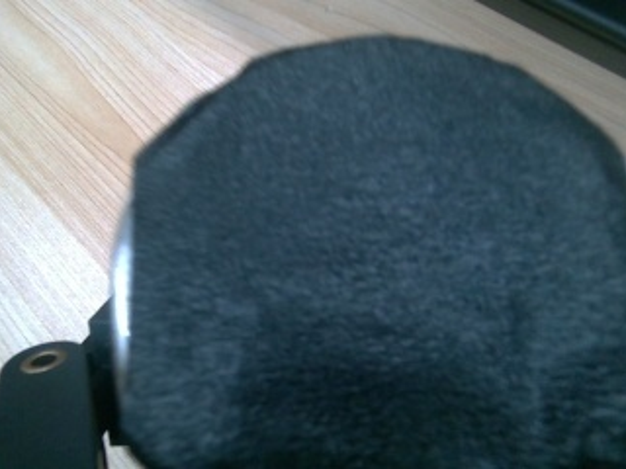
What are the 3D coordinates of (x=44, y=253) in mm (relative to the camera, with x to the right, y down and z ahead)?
(-99, 7, 153)

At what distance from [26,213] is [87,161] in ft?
0.10

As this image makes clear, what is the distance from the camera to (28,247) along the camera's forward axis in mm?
154

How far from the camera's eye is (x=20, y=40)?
19.5cm

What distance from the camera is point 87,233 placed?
0.15 meters

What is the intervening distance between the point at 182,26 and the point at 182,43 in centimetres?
1.1

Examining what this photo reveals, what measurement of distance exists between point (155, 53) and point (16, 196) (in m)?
0.09

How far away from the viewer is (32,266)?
151mm

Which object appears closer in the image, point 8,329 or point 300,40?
point 8,329

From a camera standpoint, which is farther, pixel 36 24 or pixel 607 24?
pixel 36 24

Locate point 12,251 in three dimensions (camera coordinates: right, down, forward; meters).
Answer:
(-0.111, 0.006, 0.153)

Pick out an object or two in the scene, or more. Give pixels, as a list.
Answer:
- round dark felt-faced disc [405, 264]

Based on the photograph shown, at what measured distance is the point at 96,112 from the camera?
177 mm

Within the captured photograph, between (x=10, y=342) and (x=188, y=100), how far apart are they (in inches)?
4.43

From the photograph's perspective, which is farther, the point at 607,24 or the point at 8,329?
the point at 607,24

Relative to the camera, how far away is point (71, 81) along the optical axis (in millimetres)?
184

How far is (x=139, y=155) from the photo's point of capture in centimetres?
16.6

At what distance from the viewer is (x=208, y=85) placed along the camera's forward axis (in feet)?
0.59
